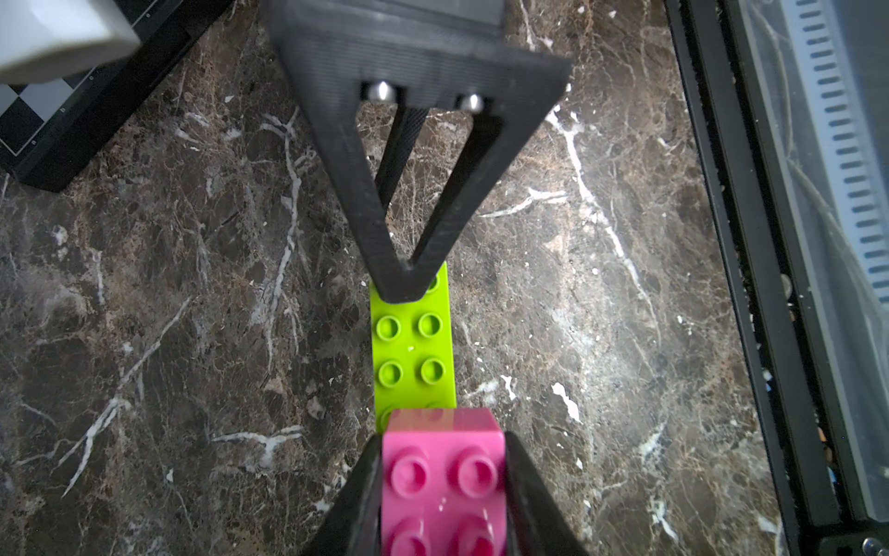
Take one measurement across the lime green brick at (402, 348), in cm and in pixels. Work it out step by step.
Physical size ≈ 3.1 cm
Endpoints: (372, 351), (452, 345)
Size in the image = √((452 − 372)² + (351 − 345)²) = 80 px
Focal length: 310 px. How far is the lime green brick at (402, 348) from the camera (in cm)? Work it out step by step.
Distance = focal length × physical size / size in the image = 310 × 3.1 / 80 = 12.0 cm
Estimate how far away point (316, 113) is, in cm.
6.5
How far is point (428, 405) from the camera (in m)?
0.118
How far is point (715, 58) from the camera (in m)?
0.259
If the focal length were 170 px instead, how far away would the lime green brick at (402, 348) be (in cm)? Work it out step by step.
Distance = focal length × physical size / size in the image = 170 × 3.1 / 80 = 6.6 cm
